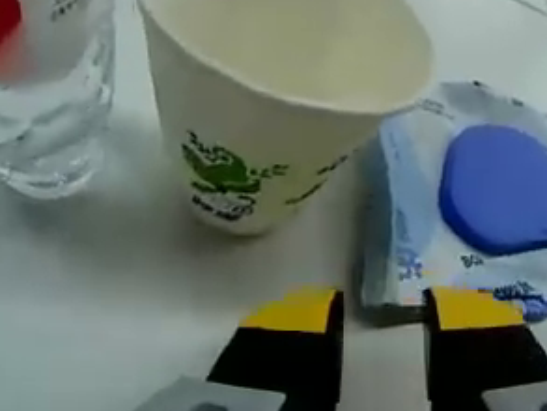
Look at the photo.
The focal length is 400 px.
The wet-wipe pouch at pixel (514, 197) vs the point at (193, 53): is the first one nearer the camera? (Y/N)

N

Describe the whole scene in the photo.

A pale cup with a green design stands on a white surface, with a clear, shiny object on its left and a soft packet with a blue lid on its right. Two black gripper fingers with yellow tips reach in from the bottom of the picture.

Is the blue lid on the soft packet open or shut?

The blue lid is shut.

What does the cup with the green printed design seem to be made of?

It seems to be made of paper.

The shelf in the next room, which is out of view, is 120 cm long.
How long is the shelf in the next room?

The shelf in the next room is 120 cm long.

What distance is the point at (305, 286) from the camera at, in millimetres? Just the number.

138

